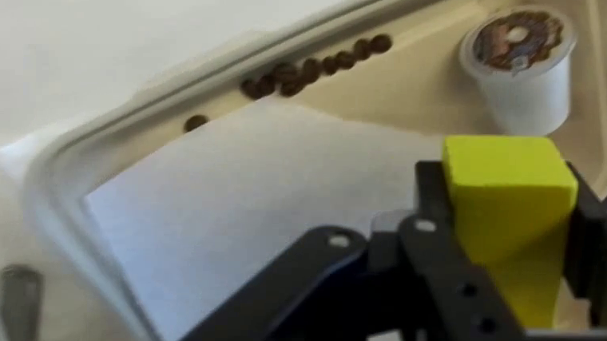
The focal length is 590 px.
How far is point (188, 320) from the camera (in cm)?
26.5
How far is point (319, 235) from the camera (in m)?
0.12
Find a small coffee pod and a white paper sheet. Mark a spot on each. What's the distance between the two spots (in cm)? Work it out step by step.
Small coffee pod: pixel (529, 84), depth ≈ 24.9 cm
White paper sheet: pixel (254, 171), depth ≈ 26.7 cm
Difference across the image ≈ 12.7 cm
Depth difference = 26.7 - 24.9 = 1.8 cm
Straight-line distance = √(difference across the image² + depth difference²) = √(12.7² + 1.8²) = 12.8 cm
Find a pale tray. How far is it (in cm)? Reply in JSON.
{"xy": [592, 10], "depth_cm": 25.2}
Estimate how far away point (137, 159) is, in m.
0.25
